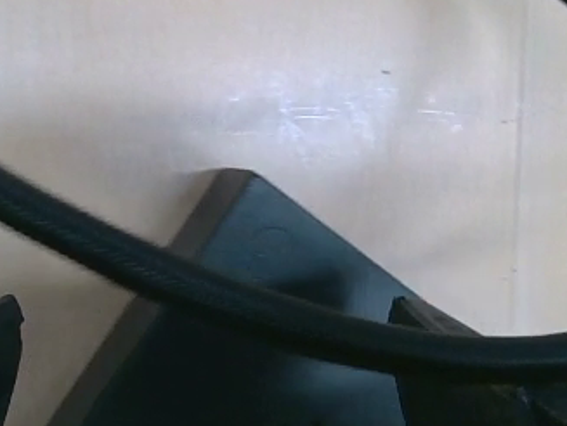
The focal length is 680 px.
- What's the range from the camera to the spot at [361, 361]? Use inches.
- About 4.1 in.
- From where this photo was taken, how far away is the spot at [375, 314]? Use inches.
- Somewhere near 6.4 in.
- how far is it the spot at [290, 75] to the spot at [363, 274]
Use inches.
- Somewhere around 2.1 in.
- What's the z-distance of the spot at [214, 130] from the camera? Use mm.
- It's about 168 mm away.
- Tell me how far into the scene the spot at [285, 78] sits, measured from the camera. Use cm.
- The camera is 17.4 cm from the spot at [285, 78].
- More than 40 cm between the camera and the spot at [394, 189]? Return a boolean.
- False
